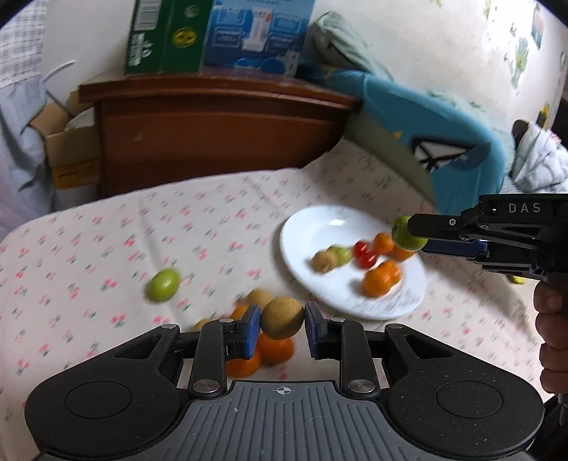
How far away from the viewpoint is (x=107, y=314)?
0.665 feet

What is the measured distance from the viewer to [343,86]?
1.581 ft

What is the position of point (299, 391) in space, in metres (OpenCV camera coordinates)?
(0.004, 0.037, 0.060)

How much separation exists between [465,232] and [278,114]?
1.236ft

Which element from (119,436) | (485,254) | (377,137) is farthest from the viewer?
(377,137)

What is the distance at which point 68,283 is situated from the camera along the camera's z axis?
20.9 cm

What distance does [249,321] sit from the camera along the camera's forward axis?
11.8cm

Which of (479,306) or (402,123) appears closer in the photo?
(479,306)

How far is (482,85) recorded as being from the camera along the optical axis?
987 mm

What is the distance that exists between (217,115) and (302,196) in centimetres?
19.5

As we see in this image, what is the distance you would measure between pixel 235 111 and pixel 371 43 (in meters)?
0.74

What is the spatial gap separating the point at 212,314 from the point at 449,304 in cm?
31.2

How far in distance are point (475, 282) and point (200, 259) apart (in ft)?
1.30

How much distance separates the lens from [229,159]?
1.460 ft

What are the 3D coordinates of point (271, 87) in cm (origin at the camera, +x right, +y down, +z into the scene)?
(-2.1, -25.0, 36.8)

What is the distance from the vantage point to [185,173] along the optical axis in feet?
1.40

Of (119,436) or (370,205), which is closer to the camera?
(119,436)

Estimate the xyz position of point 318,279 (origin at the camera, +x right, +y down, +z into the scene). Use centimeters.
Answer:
(3.7, 3.8, 29.1)

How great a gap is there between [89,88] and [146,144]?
137mm

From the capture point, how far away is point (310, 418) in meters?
0.05

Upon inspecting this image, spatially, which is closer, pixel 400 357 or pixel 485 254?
pixel 400 357

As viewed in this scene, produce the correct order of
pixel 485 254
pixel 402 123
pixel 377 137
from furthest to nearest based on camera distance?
pixel 377 137 → pixel 402 123 → pixel 485 254

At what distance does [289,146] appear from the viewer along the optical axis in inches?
18.78
